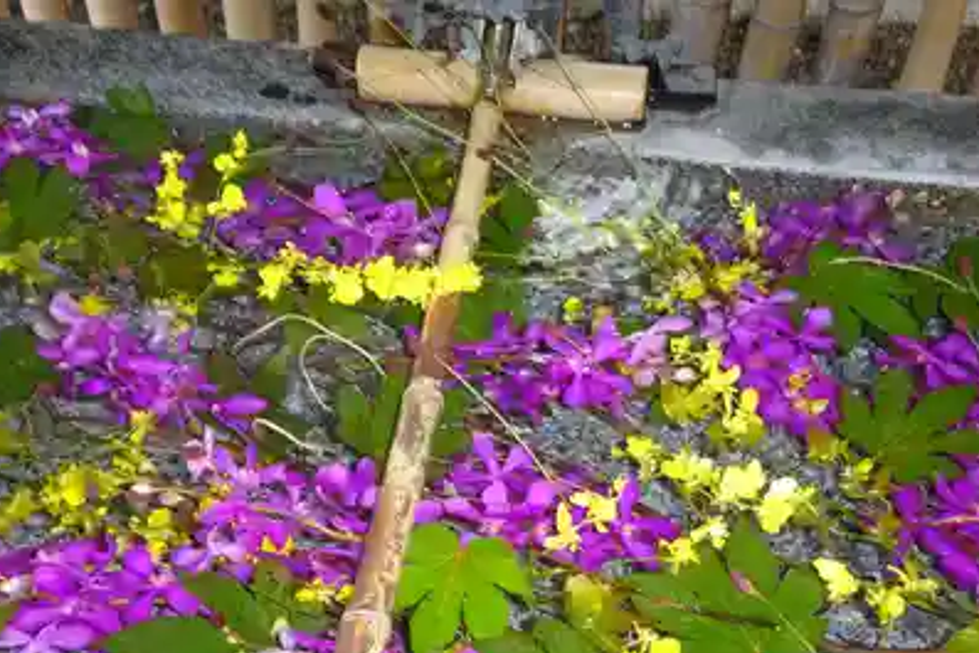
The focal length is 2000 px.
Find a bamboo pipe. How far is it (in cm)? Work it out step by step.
Pixel: (521, 97)
Opposite edges: (356, 72), (644, 97)
Size in the image = sqrt((644 - 356)^2 + (97 - 72)^2) = 289 px
Real size: about 22.1 cm
Distance from the camera = focal length * real size / size in the image = 2000 * 22.1 / 289 = 152.9 cm
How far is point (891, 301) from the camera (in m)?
1.426
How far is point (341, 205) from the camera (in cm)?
149.6
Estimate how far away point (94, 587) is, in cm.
124.3
